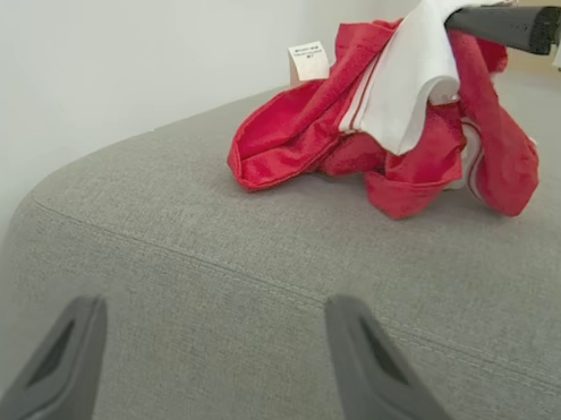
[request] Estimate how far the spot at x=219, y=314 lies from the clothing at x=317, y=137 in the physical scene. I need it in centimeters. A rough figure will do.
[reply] Approximately 15 centimeters.
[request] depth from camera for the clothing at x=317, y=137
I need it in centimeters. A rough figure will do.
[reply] Approximately 41 centimeters.
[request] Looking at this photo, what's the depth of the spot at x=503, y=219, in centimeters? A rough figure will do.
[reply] Approximately 39 centimeters.
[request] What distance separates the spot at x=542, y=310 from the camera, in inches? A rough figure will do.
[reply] Approximately 12 inches.
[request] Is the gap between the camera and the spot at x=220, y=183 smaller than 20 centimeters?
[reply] No.
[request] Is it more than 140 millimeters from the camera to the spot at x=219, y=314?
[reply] Yes.
